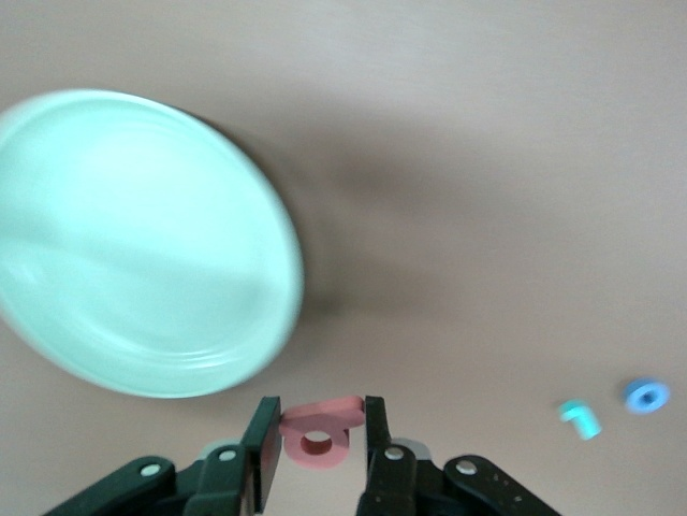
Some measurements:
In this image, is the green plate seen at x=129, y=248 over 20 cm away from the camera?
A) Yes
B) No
A)
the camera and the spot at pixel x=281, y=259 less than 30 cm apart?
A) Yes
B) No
A)
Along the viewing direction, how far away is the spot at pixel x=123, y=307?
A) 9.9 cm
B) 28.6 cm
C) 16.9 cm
B)
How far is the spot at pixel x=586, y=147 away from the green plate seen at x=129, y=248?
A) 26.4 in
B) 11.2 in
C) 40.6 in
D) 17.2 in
B)
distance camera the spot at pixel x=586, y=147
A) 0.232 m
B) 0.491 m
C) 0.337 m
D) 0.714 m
A)
